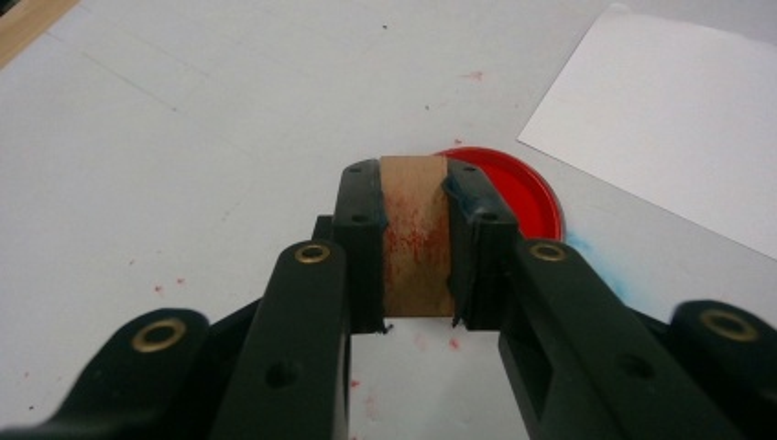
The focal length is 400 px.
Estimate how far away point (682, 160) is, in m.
0.18
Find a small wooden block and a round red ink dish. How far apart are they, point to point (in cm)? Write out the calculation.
Small wooden block: at (416, 241), depth ≈ 10.2 cm
Round red ink dish: at (519, 182), depth ≈ 17.7 cm
Offset across the image ≈ 5.6 cm
Depth offset = 17.7 - 10.2 = 7.5 cm
Distance = √(offset across the image² + depth offset²) = √(5.6² + 7.5²) = 9.4 cm
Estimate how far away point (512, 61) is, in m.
0.22
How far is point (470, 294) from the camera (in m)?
0.09
